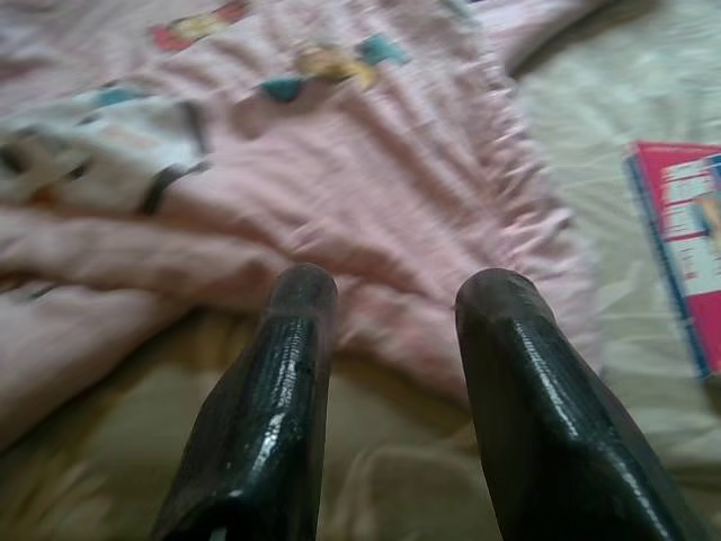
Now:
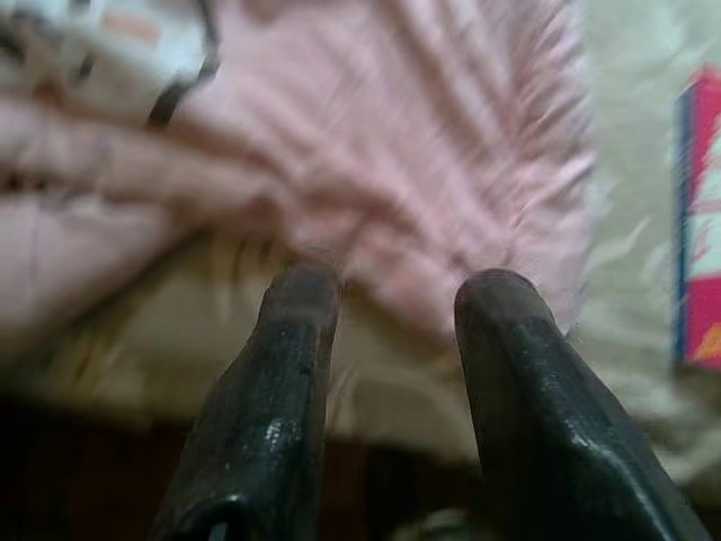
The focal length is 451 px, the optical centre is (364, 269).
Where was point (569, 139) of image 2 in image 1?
[542, 196]
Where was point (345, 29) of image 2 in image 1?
[323, 135]
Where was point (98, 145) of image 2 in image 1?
[87, 235]
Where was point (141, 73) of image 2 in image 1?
[136, 168]
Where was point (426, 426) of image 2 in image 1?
[466, 523]
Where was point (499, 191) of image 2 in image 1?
[490, 246]
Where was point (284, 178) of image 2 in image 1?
[275, 246]
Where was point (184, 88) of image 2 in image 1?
[175, 177]
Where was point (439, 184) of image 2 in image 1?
[430, 244]
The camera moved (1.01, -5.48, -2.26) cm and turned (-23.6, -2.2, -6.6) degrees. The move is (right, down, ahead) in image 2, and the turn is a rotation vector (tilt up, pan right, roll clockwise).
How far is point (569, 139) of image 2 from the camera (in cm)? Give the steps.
Same point in image 1: (542, 196)
Lens distortion: small
Without the rotation = (542, 196) rotated by (23.6, 2.2, 6.6) degrees = (614, 4)
Disparity in y = 4 - 139 = -135 px
Pixels from centre = 4 - 269 = -265 px
Depth = (focal length × move down - pixels from centre × move ahead) / disparity = (451 × (-5.48) - (-265) × (-2.26)) / (-135) = (-2471.48 - 598.9) / (-135) = -3070.38 / (-135) = 22.7 cm
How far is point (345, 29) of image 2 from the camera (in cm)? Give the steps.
Same point in image 1: (323, 135)
Lens distortion: small
Without the rotation = (323, 135) rotated by (23.6, 2.2, 6.6) degrees = (365, -115)
Disparity in y = -115 - 29 = -144 px
Pixels from centre = -115 - 269 = -384 px
Depth = (focal length × move down - pixels from centre × move ahead) / disparity = (451 × (-5.48) - (-384) × (-2.26)) / (-144) = (-2471.48 - 867.84) / (-144) = -3339.32 / (-144) = 23.2 cm
